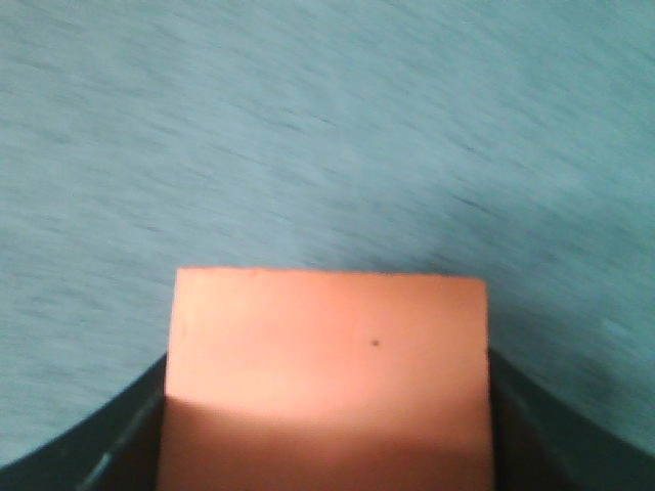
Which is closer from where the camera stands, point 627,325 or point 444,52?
point 627,325

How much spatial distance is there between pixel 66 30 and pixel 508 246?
0.23 m

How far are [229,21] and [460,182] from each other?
13.3 cm

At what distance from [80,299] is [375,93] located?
0.508 feet

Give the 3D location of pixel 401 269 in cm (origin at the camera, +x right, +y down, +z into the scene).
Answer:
(3.2, 1.5, 20.8)

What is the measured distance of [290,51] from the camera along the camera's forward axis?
23.7 centimetres

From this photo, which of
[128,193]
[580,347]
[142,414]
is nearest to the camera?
[142,414]

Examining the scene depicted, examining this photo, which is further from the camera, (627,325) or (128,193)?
(128,193)

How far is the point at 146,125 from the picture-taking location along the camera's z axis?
23.0cm

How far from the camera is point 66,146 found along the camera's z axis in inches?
9.00

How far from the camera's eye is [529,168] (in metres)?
0.22

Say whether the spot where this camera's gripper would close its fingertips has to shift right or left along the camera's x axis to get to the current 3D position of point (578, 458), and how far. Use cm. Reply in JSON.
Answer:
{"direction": "right", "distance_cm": 3.0}

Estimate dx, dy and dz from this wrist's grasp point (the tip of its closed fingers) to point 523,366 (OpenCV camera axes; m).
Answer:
(0.074, 0.019, 0.079)

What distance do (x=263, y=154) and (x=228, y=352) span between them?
0.473 ft

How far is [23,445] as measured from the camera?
0.636 ft

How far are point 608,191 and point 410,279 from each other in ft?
0.52

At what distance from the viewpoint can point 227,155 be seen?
22.5 cm

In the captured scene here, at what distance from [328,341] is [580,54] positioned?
0.683ft

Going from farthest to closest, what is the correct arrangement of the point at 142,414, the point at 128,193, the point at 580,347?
1. the point at 128,193
2. the point at 580,347
3. the point at 142,414

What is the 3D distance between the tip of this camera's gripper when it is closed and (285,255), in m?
0.10

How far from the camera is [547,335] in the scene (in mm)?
198

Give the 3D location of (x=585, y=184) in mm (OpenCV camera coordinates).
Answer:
(110, -21, 214)

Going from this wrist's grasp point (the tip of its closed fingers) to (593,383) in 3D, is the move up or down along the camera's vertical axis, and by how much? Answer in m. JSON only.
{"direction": "down", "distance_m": 0.025}

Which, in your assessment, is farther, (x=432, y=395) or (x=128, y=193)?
(x=128, y=193)

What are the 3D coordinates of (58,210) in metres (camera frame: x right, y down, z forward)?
(-0.115, -0.010, 0.220)

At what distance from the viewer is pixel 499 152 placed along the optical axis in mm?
220

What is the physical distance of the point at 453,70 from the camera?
232 millimetres
